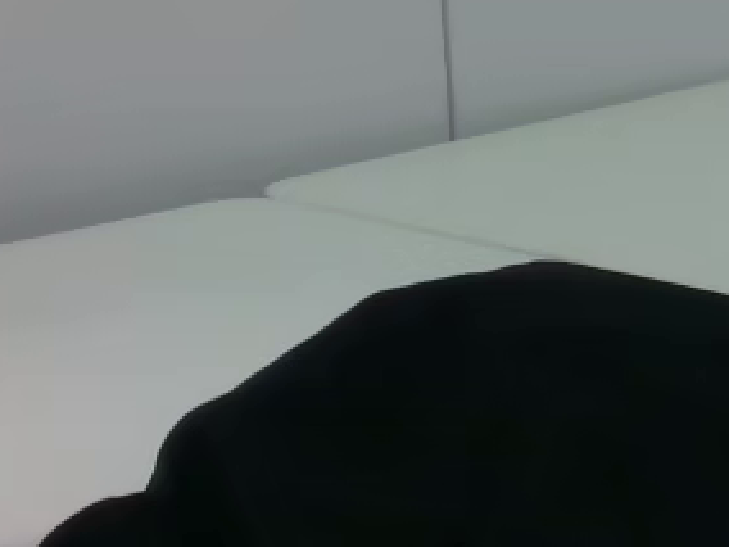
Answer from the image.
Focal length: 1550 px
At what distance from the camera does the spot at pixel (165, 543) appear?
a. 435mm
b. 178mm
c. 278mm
a. 435mm
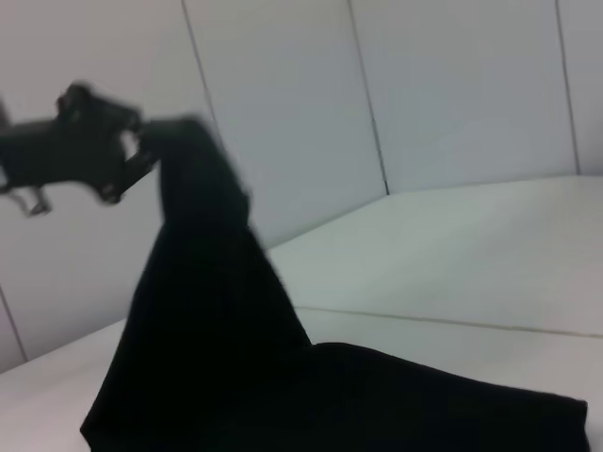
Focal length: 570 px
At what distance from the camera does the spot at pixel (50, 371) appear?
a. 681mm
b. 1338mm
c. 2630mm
a. 681mm
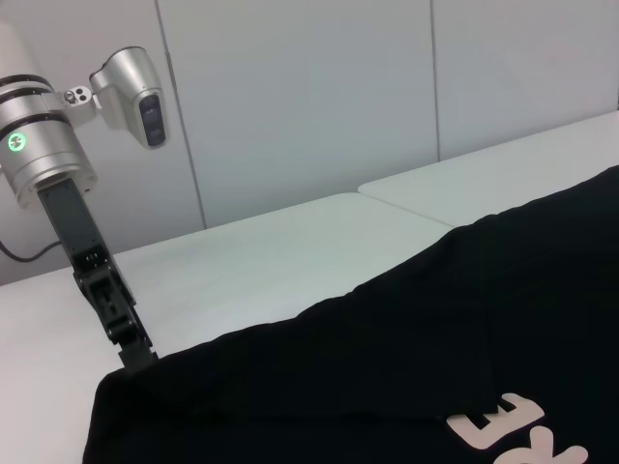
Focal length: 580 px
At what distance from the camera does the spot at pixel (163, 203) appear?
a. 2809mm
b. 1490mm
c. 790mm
c. 790mm
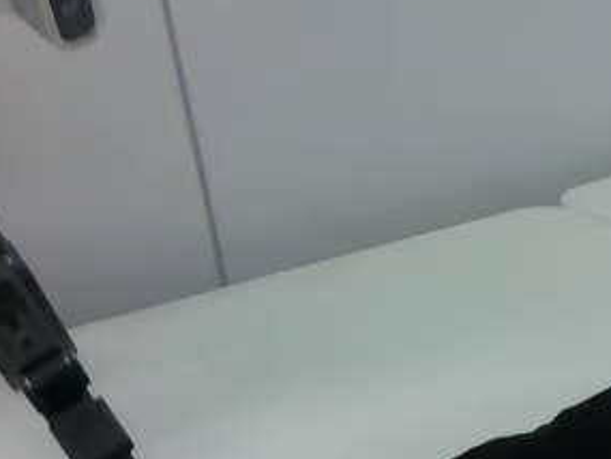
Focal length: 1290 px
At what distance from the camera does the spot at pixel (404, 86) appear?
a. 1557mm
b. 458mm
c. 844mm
c. 844mm
